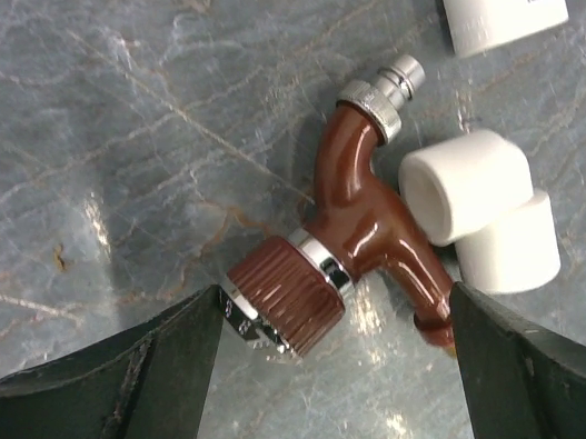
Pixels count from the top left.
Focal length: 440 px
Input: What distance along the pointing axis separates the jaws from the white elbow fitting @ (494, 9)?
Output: about 6cm
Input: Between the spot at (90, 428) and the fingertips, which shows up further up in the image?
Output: the fingertips
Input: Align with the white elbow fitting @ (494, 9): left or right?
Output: right
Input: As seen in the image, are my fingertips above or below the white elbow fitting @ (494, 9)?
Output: below
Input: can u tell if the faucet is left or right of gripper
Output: left
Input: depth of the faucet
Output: about 13cm
